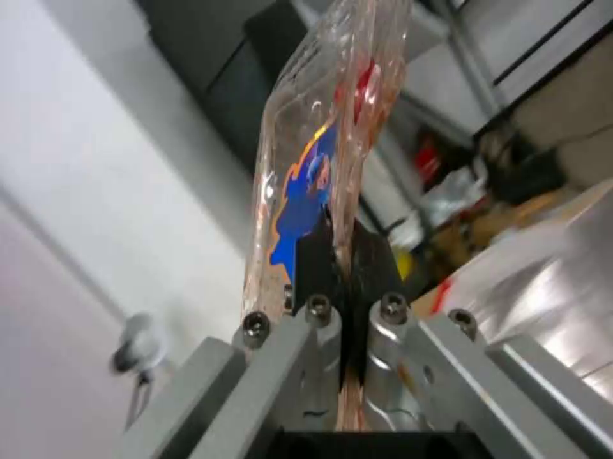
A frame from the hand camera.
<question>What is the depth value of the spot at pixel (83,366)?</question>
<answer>Maybe 94.8 centimetres.</answer>
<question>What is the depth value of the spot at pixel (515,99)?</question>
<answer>Maybe 245.2 centimetres.</answer>
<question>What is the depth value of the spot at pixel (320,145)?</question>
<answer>Maybe 14.6 centimetres.</answer>
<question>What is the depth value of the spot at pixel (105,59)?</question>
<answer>Maybe 71.7 centimetres.</answer>
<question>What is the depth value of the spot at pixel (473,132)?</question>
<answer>Maybe 259.9 centimetres.</answer>
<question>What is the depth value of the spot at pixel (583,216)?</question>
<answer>Maybe 29.8 centimetres.</answer>
